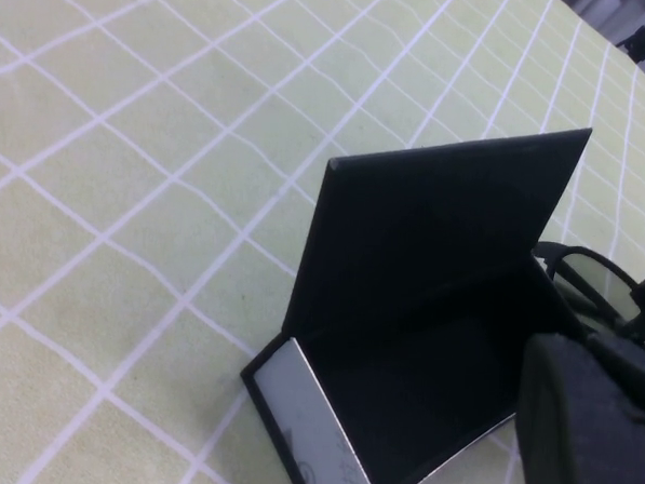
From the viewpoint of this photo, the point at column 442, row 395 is twenty-eight centimetres away.
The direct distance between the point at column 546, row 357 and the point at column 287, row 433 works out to fifteen centimetres.
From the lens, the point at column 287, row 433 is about twenty-three centimetres away.
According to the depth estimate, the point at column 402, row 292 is twenty-seven centimetres from the camera.
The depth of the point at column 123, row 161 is twenty-seven centimetres.
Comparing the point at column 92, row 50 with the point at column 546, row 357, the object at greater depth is the point at column 92, row 50.
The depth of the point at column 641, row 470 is seven centimetres.
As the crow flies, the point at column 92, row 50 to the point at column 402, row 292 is eighteen centimetres.
